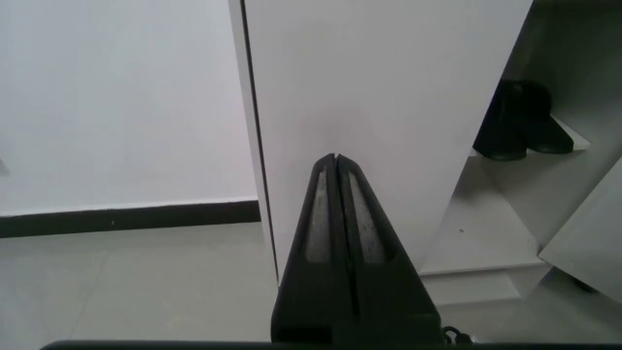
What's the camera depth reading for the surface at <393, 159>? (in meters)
0.389
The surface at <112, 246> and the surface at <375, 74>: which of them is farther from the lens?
surface at <112, 246>
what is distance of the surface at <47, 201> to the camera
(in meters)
0.780
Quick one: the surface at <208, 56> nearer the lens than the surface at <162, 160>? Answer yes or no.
Yes.
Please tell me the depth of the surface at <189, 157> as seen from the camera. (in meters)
0.726
